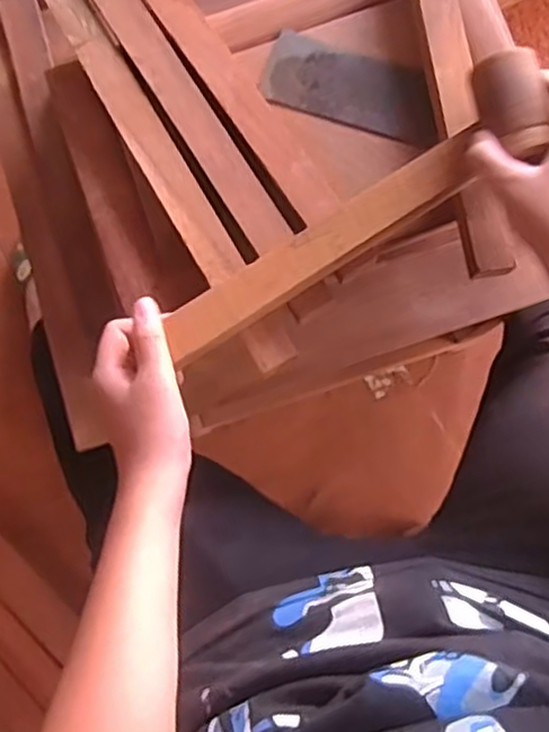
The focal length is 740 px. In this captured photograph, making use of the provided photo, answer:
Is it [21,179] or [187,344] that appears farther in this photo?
[21,179]

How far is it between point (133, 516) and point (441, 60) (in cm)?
41.1

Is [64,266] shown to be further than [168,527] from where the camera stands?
Yes

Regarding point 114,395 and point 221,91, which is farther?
point 221,91

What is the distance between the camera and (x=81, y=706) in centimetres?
41.3

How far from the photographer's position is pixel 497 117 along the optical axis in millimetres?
485

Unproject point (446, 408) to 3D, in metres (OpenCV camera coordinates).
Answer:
(0.263, 0.063, 1.115)

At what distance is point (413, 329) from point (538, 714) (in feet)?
1.21

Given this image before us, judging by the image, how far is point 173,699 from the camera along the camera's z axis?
1.414 feet

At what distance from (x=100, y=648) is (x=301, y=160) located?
35.8 centimetres

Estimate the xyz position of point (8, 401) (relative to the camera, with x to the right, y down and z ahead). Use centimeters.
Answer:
(-41.2, 5.2, 119.5)

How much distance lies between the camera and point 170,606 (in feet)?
1.53

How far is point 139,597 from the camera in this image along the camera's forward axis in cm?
45.3

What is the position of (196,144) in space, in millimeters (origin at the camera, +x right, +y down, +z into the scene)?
(-60, -171, 565)

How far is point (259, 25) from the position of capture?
60.2 cm

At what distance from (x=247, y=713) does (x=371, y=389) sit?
0.76 meters

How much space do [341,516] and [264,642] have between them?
707 millimetres

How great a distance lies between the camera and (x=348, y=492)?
1.12m

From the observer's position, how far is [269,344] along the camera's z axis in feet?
1.78

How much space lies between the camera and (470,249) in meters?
0.56

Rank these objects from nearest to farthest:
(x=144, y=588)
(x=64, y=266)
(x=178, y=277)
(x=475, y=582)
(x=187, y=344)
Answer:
1. (x=475, y=582)
2. (x=144, y=588)
3. (x=187, y=344)
4. (x=178, y=277)
5. (x=64, y=266)

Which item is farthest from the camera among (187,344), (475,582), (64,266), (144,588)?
(64,266)

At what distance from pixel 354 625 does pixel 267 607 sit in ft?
0.19
